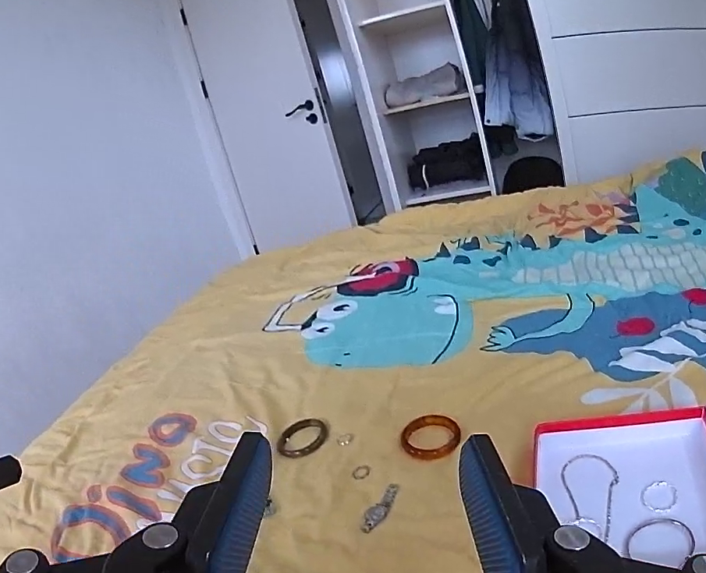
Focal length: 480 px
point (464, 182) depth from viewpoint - 1.88m
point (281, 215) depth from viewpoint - 2.52m
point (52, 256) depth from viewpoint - 1.67m
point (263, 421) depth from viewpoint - 0.72m
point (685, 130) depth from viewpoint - 1.40m
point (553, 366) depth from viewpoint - 0.63m
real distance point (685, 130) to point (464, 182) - 0.92m
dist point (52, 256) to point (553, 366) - 1.83m
